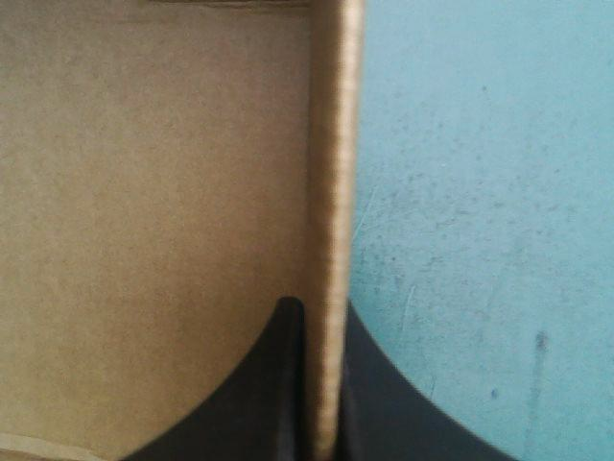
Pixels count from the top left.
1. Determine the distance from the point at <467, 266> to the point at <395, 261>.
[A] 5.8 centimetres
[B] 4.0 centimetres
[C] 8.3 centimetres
B
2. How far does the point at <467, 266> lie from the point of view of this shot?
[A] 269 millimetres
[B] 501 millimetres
A
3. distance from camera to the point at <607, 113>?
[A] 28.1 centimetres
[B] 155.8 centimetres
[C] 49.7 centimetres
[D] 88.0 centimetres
A
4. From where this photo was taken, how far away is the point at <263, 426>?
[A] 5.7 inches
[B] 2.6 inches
B
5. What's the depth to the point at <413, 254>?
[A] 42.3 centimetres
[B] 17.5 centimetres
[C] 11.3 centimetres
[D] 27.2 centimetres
D
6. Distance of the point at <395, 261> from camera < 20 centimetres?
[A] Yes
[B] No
B
